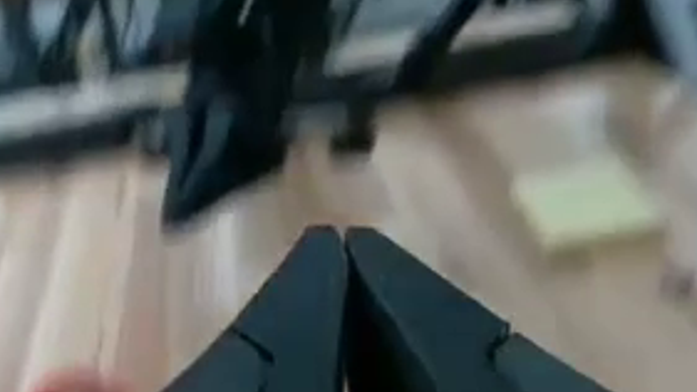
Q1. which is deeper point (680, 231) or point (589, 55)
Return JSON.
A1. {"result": "point (589, 55)"}

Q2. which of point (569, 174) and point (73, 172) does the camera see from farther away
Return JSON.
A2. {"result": "point (73, 172)"}

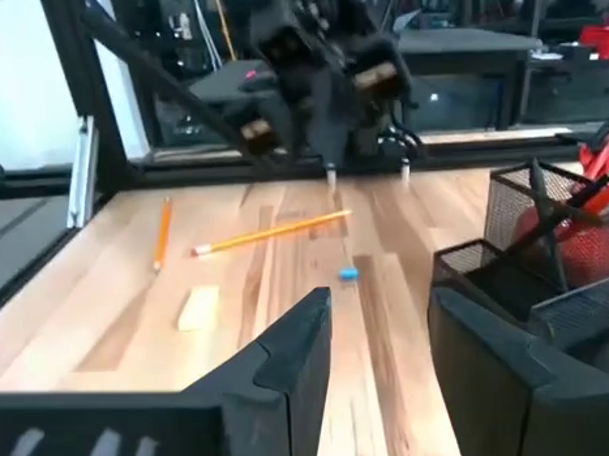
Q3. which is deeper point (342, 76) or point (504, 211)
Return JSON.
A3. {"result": "point (342, 76)"}

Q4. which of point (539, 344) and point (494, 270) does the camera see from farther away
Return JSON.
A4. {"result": "point (494, 270)"}

